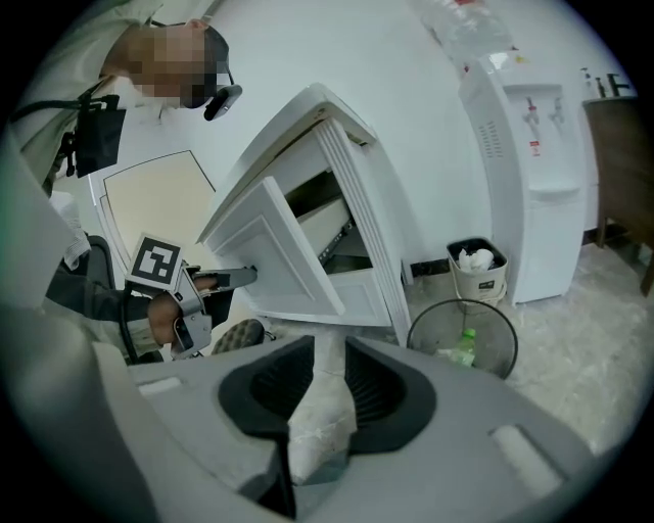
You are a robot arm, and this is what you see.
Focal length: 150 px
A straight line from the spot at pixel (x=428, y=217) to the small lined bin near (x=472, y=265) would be 28.8cm long.
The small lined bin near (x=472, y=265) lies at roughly 48.7cm from the camera.
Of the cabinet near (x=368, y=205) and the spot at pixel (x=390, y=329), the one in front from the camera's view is the cabinet near (x=368, y=205).
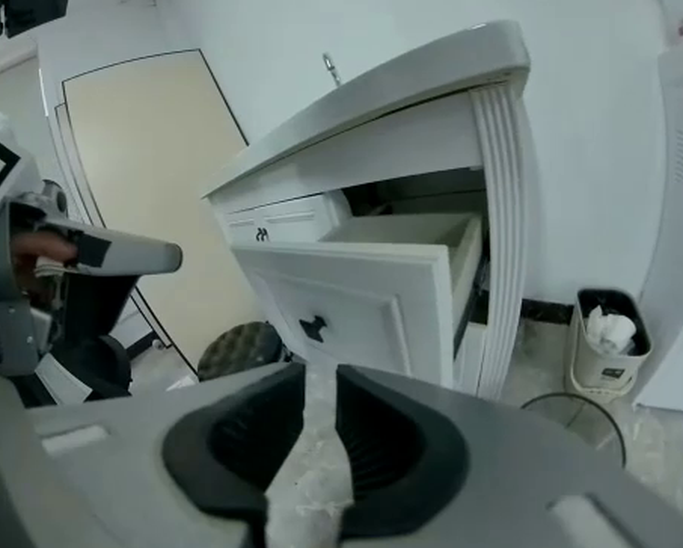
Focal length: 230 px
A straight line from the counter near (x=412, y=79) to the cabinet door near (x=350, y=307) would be 23.8cm long.
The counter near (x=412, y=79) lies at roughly 18.6cm from the camera.
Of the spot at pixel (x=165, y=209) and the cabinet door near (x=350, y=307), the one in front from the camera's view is the cabinet door near (x=350, y=307).
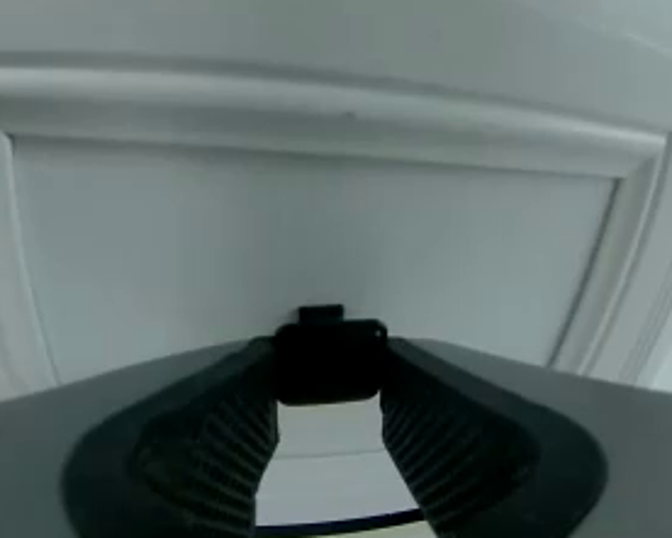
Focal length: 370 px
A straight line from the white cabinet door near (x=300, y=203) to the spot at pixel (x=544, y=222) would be 8.1cm long.
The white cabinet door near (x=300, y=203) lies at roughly 10.2cm from the camera.
